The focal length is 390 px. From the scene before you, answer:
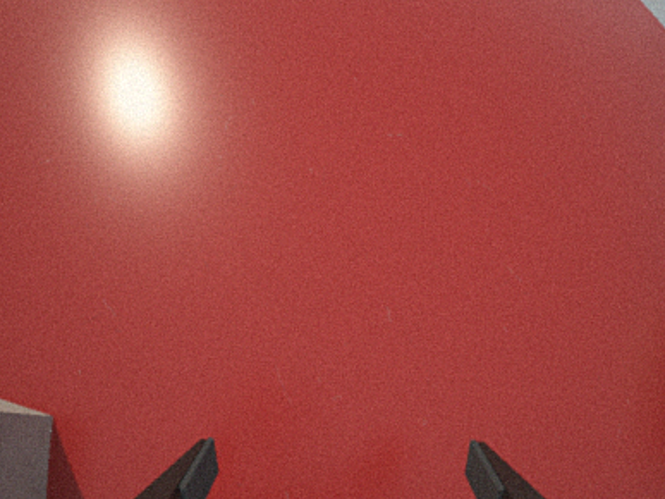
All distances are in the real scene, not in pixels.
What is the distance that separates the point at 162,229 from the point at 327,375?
3.69 inches

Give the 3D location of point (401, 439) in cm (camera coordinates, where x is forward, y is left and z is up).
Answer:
(13.9, -2.7, -7.4)

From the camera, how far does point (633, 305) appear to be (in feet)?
0.62

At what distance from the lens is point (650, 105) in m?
0.31

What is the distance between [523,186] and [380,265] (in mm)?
105

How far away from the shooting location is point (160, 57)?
20.5 centimetres

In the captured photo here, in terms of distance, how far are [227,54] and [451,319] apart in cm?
19.4

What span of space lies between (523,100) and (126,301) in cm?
27.0

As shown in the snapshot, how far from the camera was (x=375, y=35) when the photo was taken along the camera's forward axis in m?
0.24

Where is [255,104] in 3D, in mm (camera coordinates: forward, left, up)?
(197, 41, 78)

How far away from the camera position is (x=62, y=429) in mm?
118

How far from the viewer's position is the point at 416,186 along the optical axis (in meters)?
0.19

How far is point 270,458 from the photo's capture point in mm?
129

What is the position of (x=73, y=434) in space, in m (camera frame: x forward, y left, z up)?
(0.118, 0.104, -0.069)

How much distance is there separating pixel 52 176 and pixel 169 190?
0.07 meters

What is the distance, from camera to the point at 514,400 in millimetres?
153

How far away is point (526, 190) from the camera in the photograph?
20.5 centimetres
